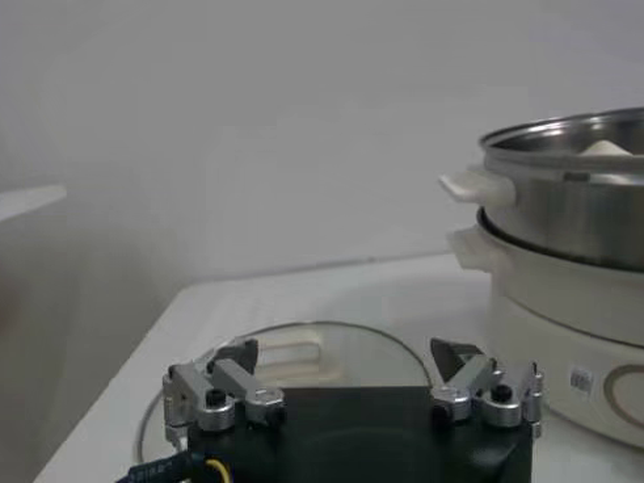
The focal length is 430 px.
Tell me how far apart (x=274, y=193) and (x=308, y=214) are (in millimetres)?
66

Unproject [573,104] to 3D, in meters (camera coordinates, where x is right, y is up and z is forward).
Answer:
(0.389, 0.211, 0.669)

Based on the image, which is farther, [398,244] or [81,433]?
[398,244]

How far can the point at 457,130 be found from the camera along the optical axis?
68.2 cm

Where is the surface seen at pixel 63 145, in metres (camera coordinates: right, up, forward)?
(-0.412, 0.154, 0.685)

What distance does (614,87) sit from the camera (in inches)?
26.05

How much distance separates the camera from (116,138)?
26.91 inches

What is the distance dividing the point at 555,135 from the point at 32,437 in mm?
1055

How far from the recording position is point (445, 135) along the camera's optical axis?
68.5cm

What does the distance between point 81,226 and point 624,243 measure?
0.75 m

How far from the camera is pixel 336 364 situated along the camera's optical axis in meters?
0.43

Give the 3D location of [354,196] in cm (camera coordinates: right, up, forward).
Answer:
(5.4, 7.4, 71.3)

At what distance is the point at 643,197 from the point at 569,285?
0.08 meters

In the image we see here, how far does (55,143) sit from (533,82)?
75.1 centimetres

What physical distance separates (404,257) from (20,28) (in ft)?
2.25

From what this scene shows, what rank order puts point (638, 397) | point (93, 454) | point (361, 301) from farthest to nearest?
1. point (361, 301)
2. point (93, 454)
3. point (638, 397)

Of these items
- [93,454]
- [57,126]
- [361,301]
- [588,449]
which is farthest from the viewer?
[57,126]

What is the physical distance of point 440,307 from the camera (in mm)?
566

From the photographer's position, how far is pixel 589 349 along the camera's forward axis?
30.7 centimetres

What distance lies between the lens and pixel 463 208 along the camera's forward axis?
2.361ft

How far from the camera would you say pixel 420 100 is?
26.30 inches

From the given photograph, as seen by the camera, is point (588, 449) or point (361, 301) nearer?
point (588, 449)

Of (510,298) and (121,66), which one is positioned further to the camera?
(121,66)
